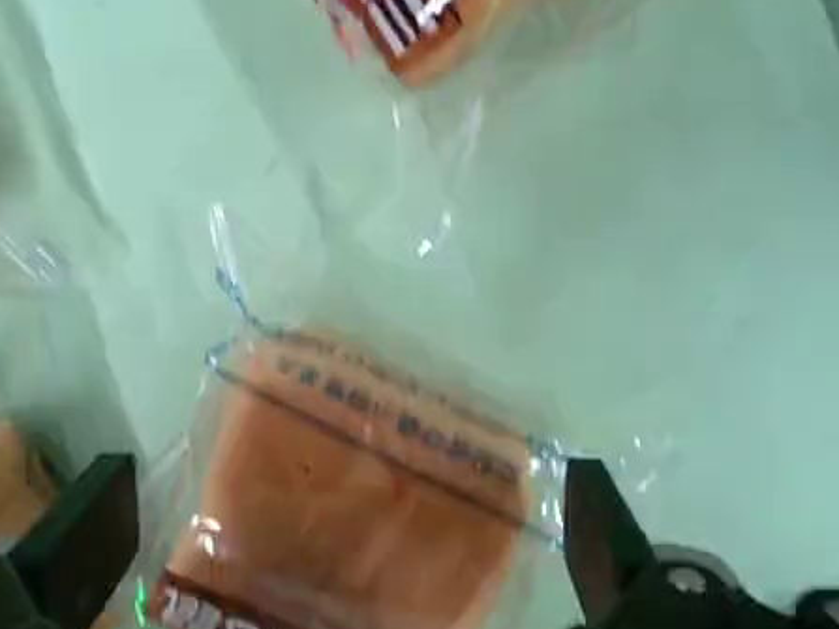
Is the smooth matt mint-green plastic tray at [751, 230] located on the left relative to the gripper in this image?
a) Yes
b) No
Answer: b)
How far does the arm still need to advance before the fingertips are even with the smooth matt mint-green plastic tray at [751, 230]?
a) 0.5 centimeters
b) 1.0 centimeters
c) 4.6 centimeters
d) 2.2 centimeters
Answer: c)
